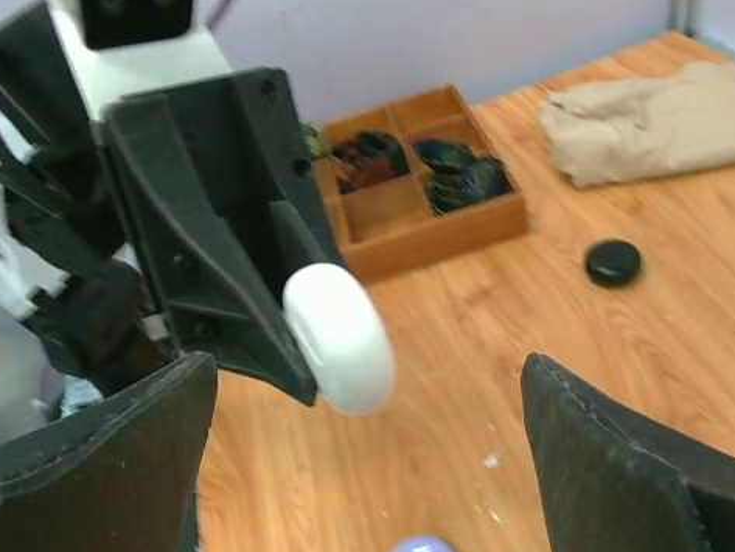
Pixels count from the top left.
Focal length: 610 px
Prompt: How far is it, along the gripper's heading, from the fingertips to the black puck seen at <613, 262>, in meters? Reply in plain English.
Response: The forward distance from the fingertips along the tool axis to the black puck seen at <613, 262> is 0.277 meters.

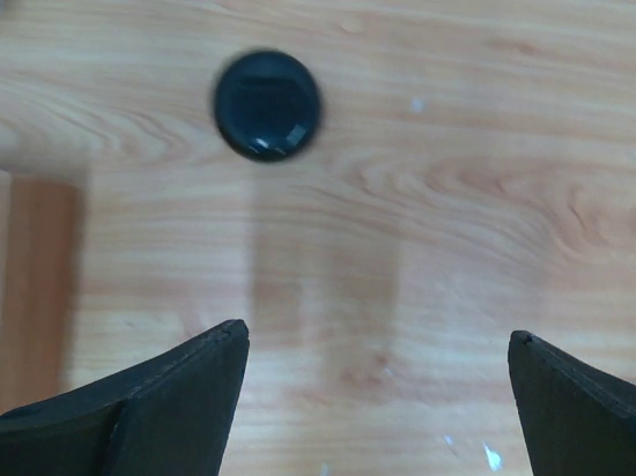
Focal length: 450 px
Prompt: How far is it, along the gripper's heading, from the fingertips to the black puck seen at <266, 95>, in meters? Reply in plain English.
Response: The forward distance from the fingertips along the tool axis to the black puck seen at <266, 95> is 0.105 meters.

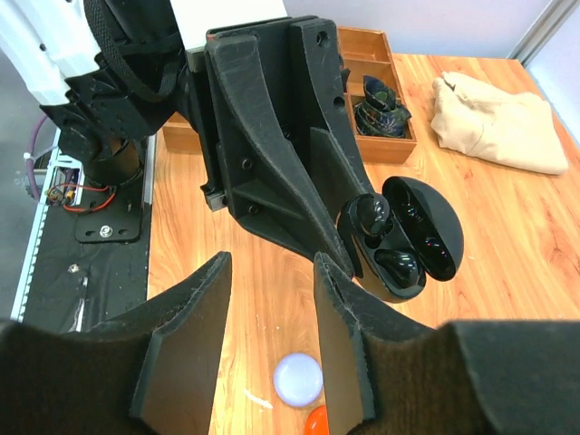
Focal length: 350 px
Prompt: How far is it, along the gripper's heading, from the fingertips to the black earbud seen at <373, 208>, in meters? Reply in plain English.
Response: The forward distance from the fingertips along the tool axis to the black earbud seen at <373, 208> is 0.016 meters.

